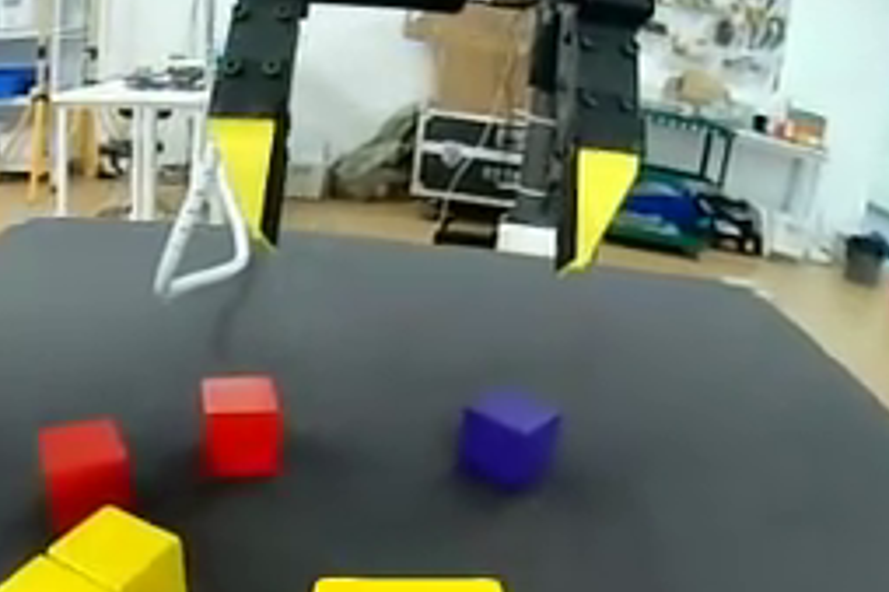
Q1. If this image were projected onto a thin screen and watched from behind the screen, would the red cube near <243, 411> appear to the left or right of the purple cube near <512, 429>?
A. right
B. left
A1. A

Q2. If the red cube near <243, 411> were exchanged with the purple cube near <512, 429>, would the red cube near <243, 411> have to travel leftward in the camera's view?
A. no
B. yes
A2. A

